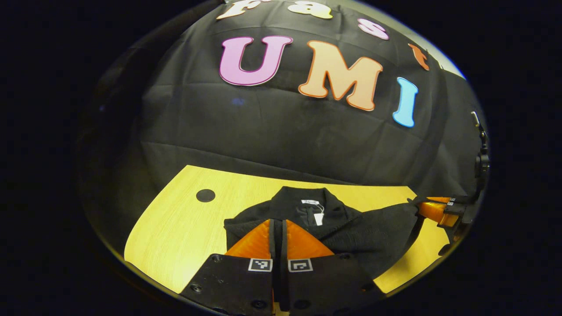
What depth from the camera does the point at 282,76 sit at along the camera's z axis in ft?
1.41

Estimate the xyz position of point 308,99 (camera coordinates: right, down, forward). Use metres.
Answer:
(0.101, -0.249, 0.461)

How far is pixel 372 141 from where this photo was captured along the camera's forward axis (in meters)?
0.50

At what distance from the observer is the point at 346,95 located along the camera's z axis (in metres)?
0.44

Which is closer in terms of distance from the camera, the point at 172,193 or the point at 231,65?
the point at 172,193

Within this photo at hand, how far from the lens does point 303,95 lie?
18.00 inches

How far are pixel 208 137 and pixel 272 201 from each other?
41.3cm

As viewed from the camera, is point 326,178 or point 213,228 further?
point 326,178

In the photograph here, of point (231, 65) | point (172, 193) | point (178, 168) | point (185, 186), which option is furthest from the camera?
point (178, 168)

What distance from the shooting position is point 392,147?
0.50m

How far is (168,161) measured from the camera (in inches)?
20.44

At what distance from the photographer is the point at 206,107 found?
1.575 feet

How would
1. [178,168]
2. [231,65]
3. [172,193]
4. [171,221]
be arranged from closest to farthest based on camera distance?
[171,221], [172,193], [231,65], [178,168]

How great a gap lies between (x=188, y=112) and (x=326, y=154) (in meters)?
0.62

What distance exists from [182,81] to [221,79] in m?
0.21

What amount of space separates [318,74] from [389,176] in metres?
0.63

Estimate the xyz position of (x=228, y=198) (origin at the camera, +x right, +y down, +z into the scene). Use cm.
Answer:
(-12.5, 10.5, 30.2)

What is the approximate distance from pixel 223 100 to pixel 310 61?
0.38 metres

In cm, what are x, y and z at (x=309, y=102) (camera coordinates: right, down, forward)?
(10.6, -23.8, 46.4)

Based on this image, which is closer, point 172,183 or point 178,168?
point 172,183

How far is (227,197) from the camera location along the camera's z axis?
1.000ft

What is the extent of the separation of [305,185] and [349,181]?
266mm

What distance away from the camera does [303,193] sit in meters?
0.37
